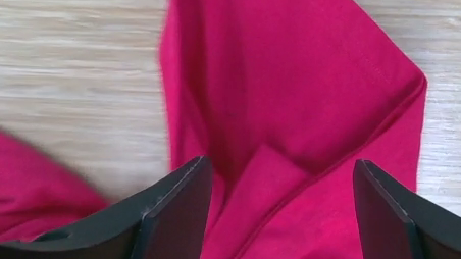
**Question:** The crimson cloth seen at (287, 85): still ahead of the fingertips after they advance 0.2 metres in the direction they face?
**Answer:** no

